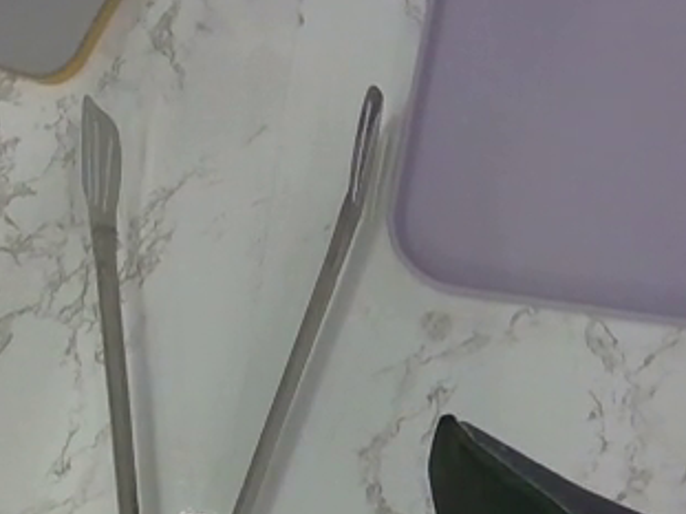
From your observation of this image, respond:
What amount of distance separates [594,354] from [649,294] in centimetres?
3.2

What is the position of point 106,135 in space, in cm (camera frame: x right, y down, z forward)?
(-12.2, -6.3, 43.9)

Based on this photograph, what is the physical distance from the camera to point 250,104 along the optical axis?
0.432m

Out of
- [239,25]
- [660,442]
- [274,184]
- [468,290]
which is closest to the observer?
[660,442]

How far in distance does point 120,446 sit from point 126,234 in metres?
0.105

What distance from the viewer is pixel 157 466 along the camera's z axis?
0.375 metres

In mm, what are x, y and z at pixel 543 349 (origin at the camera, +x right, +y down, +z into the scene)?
(82, 39, 372)

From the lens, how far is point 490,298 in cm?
38.1

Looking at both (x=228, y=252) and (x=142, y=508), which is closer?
(x=142, y=508)

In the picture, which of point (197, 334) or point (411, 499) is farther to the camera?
point (197, 334)

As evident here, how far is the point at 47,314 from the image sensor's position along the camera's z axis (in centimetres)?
40.8

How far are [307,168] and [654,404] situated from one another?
0.181 metres

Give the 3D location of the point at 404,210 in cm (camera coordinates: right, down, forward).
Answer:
(2.6, -2.0, 40.0)

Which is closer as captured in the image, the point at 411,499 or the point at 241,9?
the point at 411,499

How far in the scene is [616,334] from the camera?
371 mm

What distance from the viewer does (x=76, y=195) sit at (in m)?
0.429

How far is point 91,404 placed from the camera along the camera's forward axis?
38.9 centimetres

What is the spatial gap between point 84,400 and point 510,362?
192mm

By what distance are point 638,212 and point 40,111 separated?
0.297 meters

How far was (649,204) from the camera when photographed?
15.16 inches

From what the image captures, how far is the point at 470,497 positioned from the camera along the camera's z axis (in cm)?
13.2

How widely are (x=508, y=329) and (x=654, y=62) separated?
135mm

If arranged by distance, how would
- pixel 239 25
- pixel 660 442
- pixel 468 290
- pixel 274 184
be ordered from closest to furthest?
pixel 660 442, pixel 468 290, pixel 274 184, pixel 239 25
